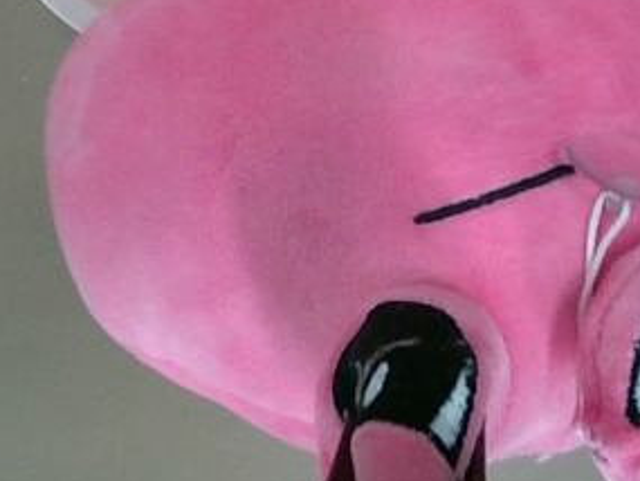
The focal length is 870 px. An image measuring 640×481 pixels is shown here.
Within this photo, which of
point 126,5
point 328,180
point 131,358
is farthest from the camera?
point 131,358

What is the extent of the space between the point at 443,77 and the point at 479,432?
3.17 inches

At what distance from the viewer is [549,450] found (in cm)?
17.6

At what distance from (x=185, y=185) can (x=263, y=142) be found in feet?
0.066

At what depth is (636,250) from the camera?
17.0cm

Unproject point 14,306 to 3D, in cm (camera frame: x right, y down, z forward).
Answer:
(-19.1, 4.0, 60.2)

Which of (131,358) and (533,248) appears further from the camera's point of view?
(131,358)

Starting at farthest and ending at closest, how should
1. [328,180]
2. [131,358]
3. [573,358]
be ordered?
[131,358], [328,180], [573,358]

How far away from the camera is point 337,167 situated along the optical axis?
0.191m

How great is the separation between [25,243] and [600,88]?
44.7 cm

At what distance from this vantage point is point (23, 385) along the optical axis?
2.170 ft

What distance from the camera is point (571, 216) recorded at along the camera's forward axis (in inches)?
6.91

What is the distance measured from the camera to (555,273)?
0.172 m

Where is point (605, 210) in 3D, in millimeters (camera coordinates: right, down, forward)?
(59, -6, 175)

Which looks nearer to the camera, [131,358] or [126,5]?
[126,5]

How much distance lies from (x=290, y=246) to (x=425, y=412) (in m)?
0.061

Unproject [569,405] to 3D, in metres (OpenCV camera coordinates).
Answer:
(0.049, 0.033, 0.170)

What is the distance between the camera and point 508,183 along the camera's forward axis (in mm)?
179

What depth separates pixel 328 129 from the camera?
194 mm

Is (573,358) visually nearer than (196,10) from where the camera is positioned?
Yes

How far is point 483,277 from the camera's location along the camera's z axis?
17.2 centimetres

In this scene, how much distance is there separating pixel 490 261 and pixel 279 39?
7.2 centimetres

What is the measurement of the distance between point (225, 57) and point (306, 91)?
0.021m
